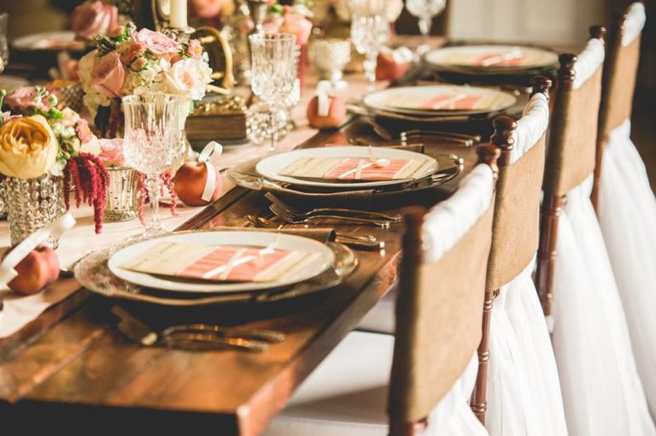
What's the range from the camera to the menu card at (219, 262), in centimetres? 170.4 centimetres.
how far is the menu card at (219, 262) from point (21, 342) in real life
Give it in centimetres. 25.3 centimetres.
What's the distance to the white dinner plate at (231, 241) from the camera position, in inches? 70.7 inches.
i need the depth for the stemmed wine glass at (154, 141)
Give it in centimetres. 183.4 centimetres.
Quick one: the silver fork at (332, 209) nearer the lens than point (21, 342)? Nope.
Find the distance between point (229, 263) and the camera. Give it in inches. 66.9 inches.
